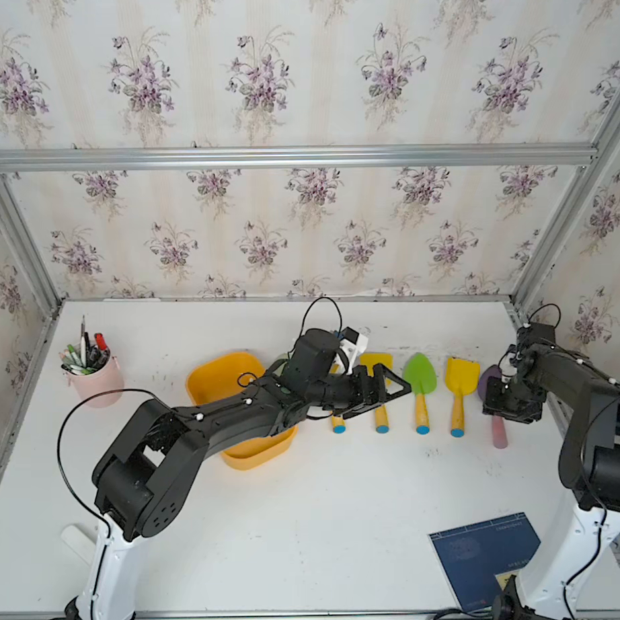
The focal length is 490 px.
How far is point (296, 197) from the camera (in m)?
1.070
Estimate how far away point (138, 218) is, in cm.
110.0
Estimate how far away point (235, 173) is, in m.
1.027
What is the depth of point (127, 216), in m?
1.089
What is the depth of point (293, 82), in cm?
89.3
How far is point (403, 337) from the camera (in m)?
1.166
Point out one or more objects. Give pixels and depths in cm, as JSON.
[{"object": "blue booklet", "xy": [469, 557], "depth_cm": 83.5}]
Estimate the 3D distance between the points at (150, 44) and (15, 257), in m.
0.562
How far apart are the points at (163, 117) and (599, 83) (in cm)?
80.2
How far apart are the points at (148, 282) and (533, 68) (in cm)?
91.7
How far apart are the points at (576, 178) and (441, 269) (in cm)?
33.0
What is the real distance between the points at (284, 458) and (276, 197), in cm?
55.4
